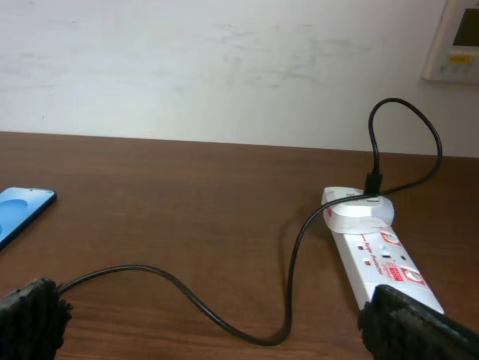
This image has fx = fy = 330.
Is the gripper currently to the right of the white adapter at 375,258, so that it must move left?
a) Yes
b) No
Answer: b)
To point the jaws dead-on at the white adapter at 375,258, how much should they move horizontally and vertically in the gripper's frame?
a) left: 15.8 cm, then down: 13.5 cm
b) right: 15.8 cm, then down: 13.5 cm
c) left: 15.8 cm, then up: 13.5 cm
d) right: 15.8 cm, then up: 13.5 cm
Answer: b)
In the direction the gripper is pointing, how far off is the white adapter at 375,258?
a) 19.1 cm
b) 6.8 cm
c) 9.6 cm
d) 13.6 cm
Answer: a)
